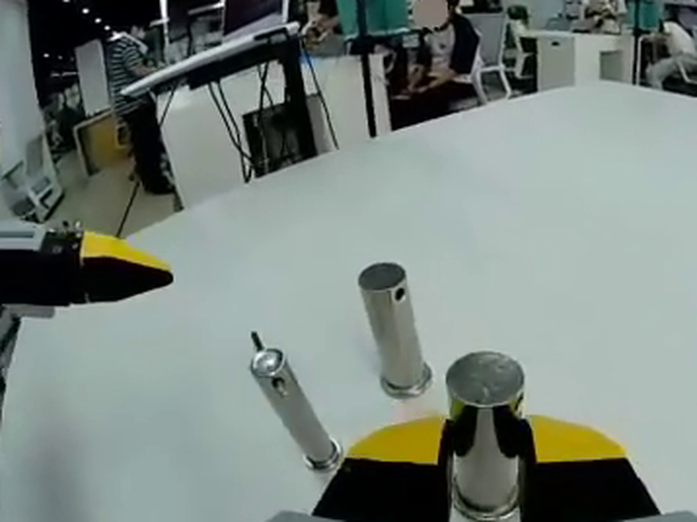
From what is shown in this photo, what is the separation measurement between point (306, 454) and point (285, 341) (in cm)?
8.8

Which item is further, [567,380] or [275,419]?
[275,419]

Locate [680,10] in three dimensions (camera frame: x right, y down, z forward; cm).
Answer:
(358.1, -293.4, 290.5)

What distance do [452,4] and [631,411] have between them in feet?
7.270

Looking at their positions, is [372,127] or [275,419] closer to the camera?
[275,419]

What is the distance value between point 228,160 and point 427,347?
181.6 centimetres

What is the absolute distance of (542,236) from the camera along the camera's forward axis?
0.277 meters

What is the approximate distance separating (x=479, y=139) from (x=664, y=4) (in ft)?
16.646

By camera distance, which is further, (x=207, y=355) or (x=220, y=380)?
(x=207, y=355)

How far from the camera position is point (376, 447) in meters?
0.091

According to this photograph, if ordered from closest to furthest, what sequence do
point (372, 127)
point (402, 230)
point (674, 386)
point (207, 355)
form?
1. point (674, 386)
2. point (207, 355)
3. point (402, 230)
4. point (372, 127)

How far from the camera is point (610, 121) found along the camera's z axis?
493mm

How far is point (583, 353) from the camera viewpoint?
0.179 meters

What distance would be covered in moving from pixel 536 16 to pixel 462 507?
19.679 ft

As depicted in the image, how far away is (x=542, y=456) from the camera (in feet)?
0.253

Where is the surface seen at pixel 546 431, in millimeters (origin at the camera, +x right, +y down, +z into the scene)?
(47, 44, 89)

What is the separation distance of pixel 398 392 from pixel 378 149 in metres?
0.389

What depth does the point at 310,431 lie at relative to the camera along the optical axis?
15.1 centimetres

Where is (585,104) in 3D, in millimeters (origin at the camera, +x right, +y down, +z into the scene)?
(399, -276, 592)

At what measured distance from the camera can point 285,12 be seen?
48.3cm

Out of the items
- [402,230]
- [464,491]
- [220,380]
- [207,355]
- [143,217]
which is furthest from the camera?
[143,217]

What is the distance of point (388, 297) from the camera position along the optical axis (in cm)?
15.9

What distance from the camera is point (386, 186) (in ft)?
1.339
